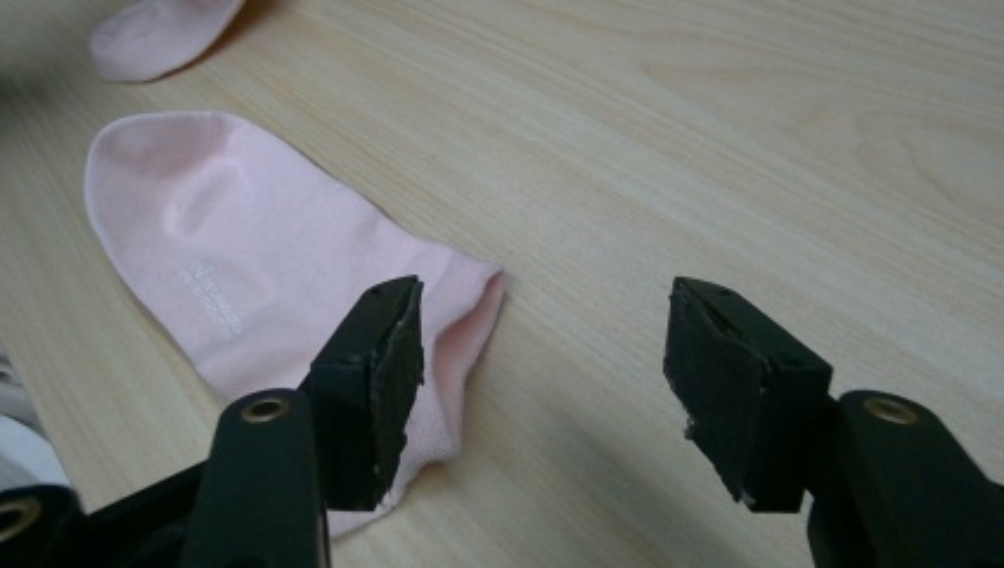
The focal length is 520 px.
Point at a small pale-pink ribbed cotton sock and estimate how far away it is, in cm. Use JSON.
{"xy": [249, 247], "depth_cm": 19.2}
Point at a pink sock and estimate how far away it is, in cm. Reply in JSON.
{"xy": [157, 34], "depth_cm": 27.4}
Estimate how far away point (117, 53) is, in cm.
27.1
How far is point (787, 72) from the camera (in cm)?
18.5
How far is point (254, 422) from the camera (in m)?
0.07
